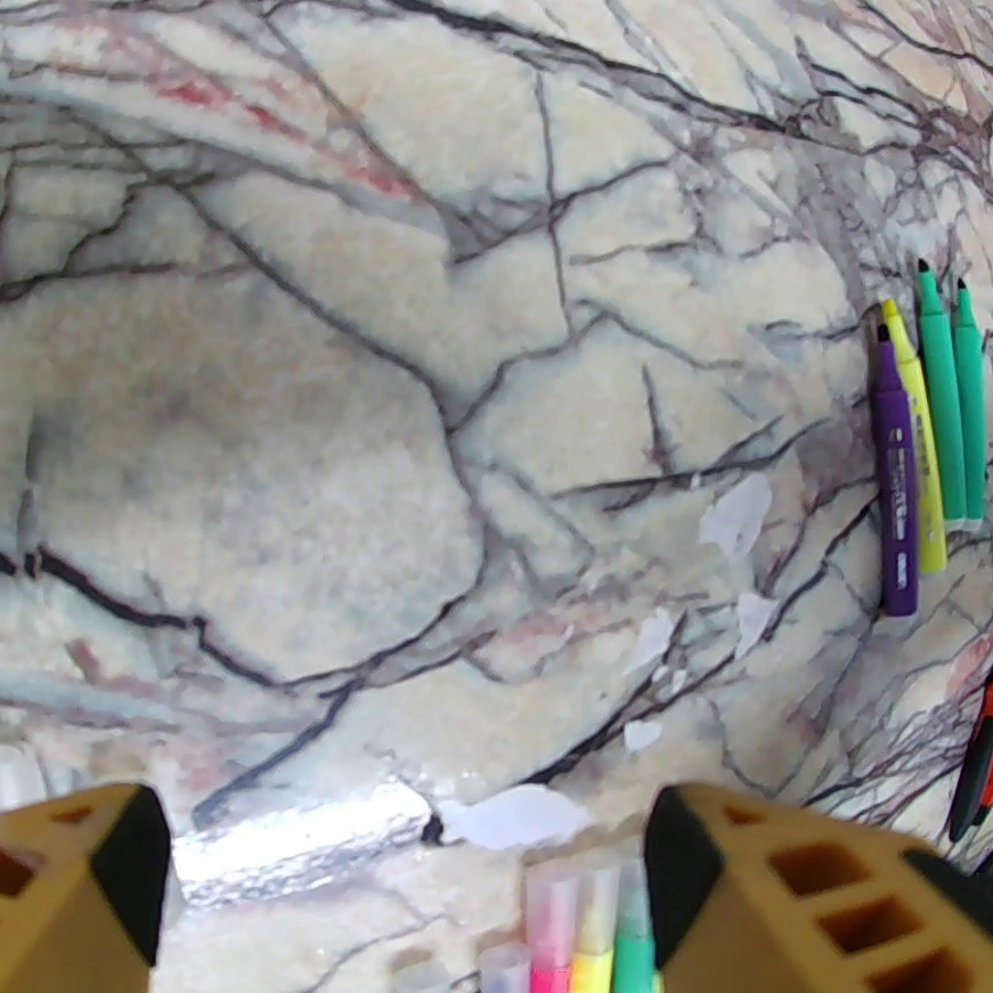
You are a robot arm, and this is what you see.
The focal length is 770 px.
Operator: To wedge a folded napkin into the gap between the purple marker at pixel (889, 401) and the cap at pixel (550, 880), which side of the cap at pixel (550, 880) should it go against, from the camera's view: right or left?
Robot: Right
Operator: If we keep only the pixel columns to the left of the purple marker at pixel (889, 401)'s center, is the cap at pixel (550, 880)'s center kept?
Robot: Yes
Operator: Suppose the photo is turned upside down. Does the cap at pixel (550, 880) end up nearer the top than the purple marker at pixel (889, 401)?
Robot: Yes
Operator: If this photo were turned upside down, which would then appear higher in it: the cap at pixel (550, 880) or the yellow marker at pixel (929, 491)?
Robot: The cap
